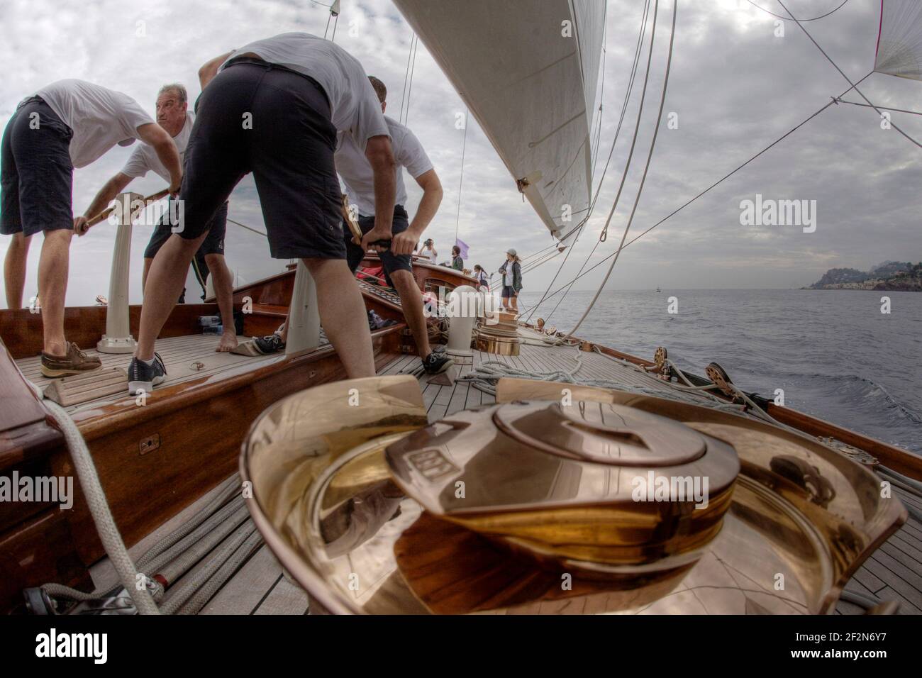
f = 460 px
Operator: At what distance from the camera does the crew member in white shirt at 289,174 appear? (Unit: meters) Roughly is fine.
Robot: Close to 1.5 m.
Operator: Tell me the distance between the camera and the brown leather deck shoe at 68,362. (Unit: meters) Roughly is fine.
Robot: That's 1.9 m.
Operator: 3 m — is the spot at pixel 250,569 closer than that to the camera?
Robot: yes
Operator: Please give distance of the white rope at 101,509 from the crew member in white shirt at 289,174. (Unit: meters) Roughly is fine.
Robot: It comes to 1.1 m.
